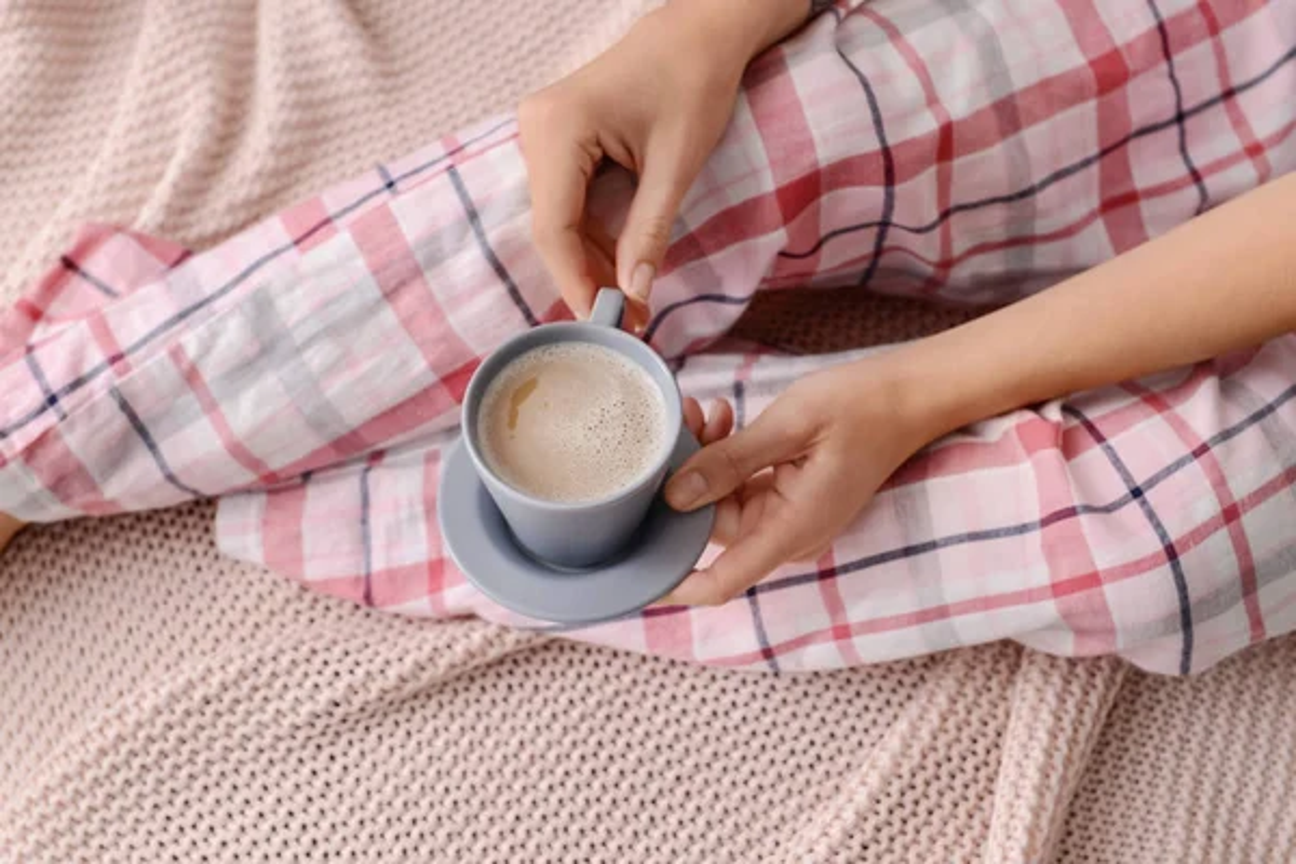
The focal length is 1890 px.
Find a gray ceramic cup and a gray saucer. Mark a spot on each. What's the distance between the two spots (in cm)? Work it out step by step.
Gray ceramic cup: pixel (582, 517), depth ≈ 71.0 cm
Gray saucer: pixel (556, 586), depth ≈ 76.5 cm
Gap across the image ≈ 3.3 cm
Depth gap = 76.5 - 71.0 = 5.5 cm
Distance = √(gap across the image² + depth gap²) = √(3.3² + 5.5²) = 6.4 cm
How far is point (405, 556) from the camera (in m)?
0.890
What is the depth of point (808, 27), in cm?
88.0
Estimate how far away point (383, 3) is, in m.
1.039
